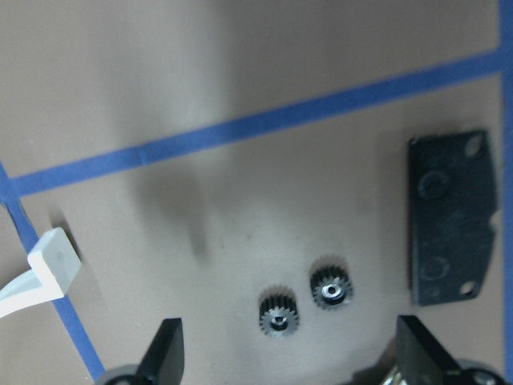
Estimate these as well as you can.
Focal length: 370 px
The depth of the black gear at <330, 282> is 19.0 cm.
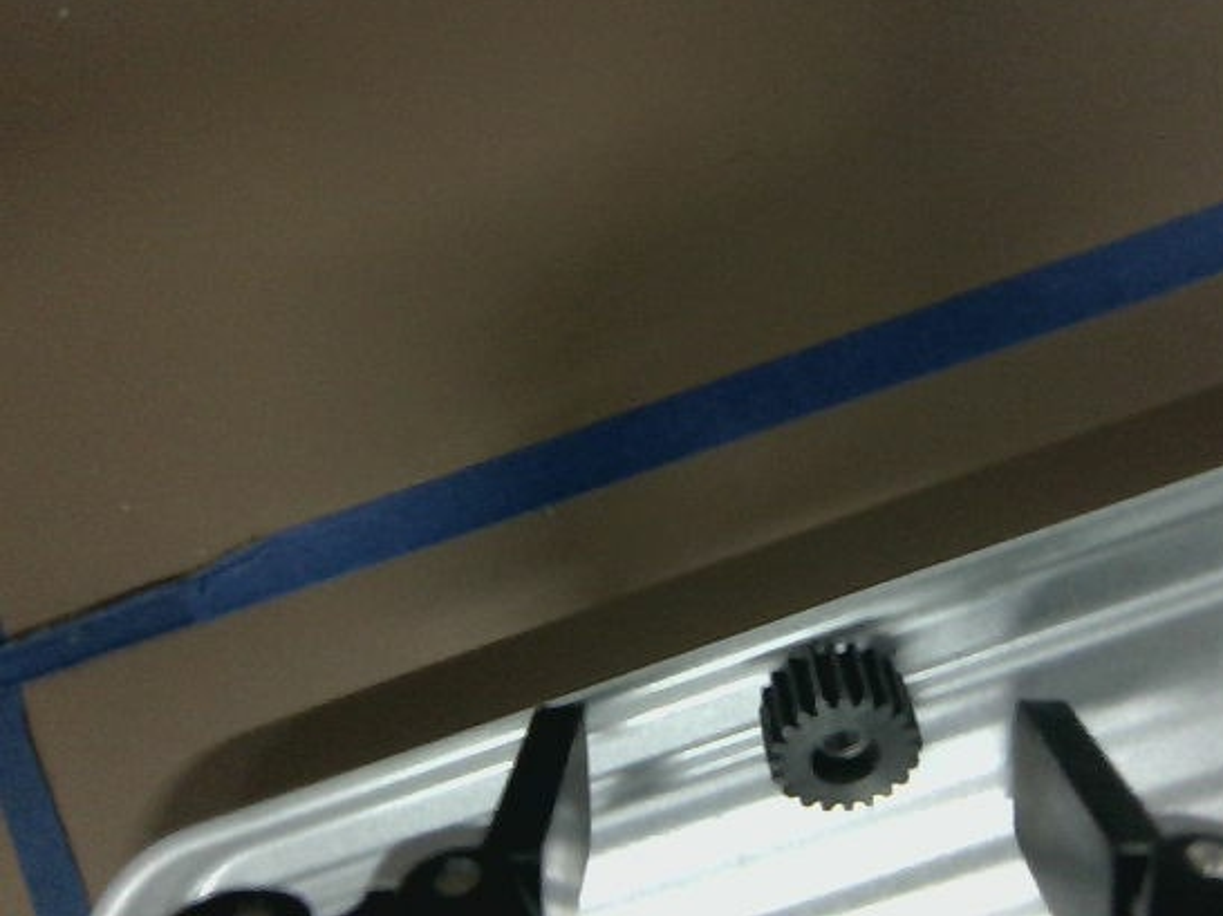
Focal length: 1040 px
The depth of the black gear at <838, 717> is 14.1 cm.
